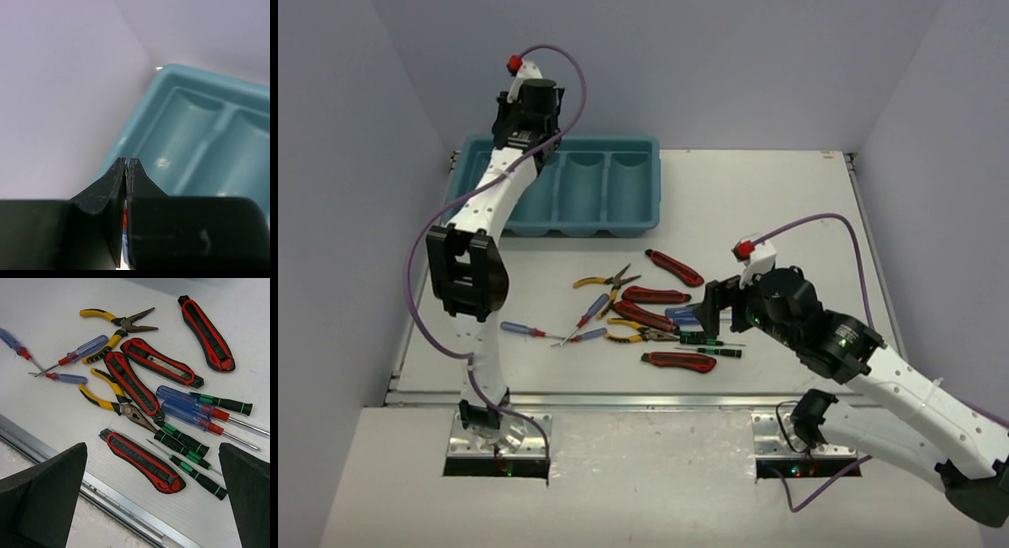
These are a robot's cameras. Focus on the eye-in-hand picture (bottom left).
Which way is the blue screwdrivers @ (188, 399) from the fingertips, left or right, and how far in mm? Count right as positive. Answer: 56
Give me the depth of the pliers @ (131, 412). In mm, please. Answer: 364
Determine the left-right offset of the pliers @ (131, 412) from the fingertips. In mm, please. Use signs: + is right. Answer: -35
